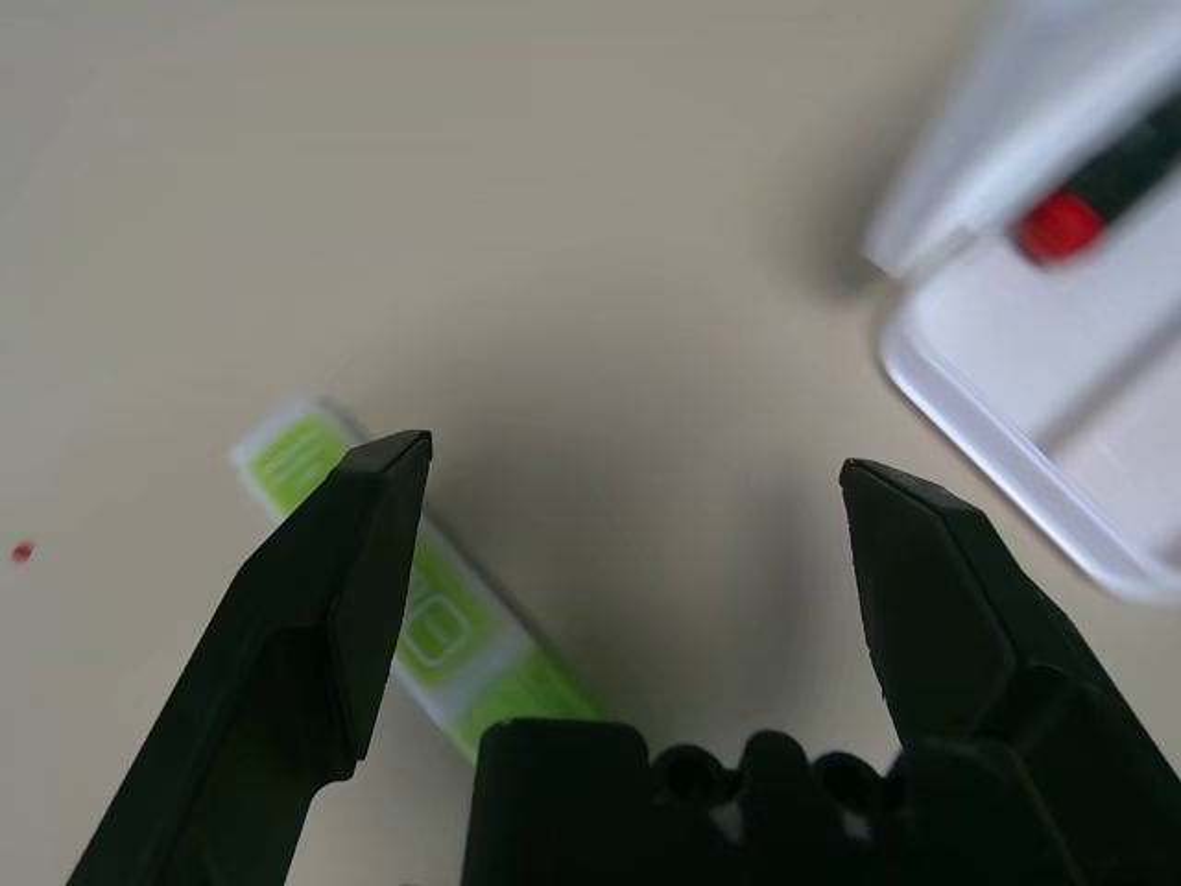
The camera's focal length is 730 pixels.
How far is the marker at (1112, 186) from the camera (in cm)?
16.2
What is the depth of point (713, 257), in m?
0.181
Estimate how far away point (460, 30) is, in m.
0.210
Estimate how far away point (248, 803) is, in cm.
7.1
